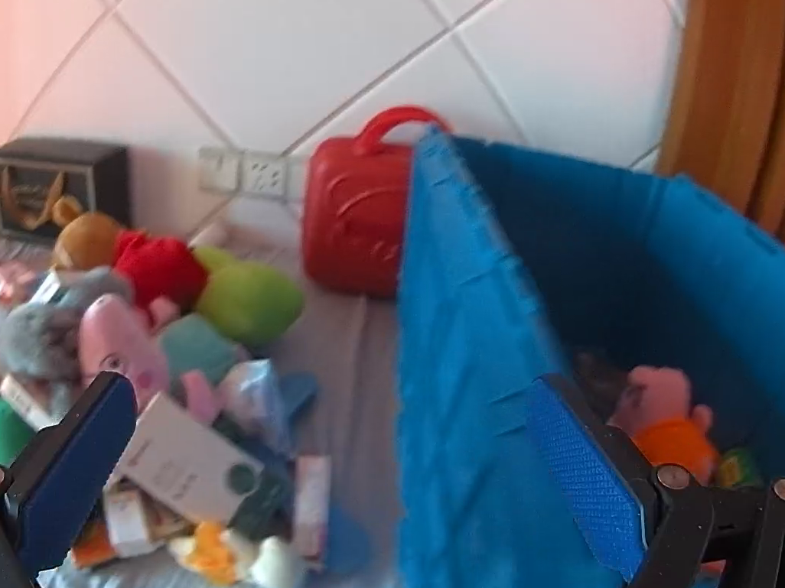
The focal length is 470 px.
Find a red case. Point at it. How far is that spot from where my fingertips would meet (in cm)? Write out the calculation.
Where the fingertips would meet: at (335, 368), depth ≈ 12.9 cm
Red case: at (355, 176), depth ≈ 66.5 cm
Forward = object depth - fingertip depth = 66.5 - 12.9 = 53.6 cm
Right of the fingertips ≈ 3.3 cm
Down from the fingertips ≈ -12.4 cm
Total distance = √(forward² + right² + down²) = √(53.6² + 3.3² + (-12.4)²) = 55.1 cm
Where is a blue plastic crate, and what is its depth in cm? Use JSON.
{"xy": [533, 255], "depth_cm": 61.5}
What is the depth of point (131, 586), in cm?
29.4
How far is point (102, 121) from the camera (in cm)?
79.8
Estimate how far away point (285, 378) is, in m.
0.540
